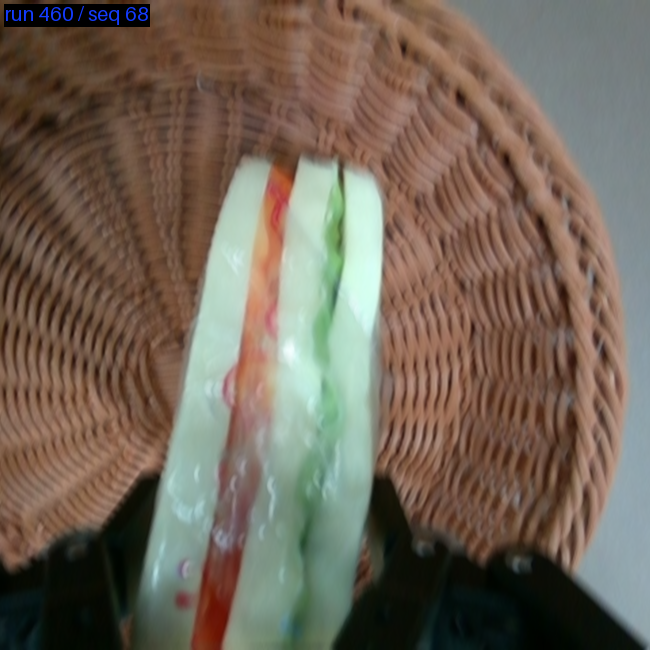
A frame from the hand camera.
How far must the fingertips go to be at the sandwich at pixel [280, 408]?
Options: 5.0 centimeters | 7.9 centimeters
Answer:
5.0 centimeters
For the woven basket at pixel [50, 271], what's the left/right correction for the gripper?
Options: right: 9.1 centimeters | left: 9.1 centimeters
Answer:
left: 9.1 centimeters
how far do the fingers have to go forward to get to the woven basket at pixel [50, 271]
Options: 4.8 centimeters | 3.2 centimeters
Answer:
4.8 centimeters
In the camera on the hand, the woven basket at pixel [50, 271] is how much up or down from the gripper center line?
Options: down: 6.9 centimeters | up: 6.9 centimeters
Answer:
up: 6.9 centimeters
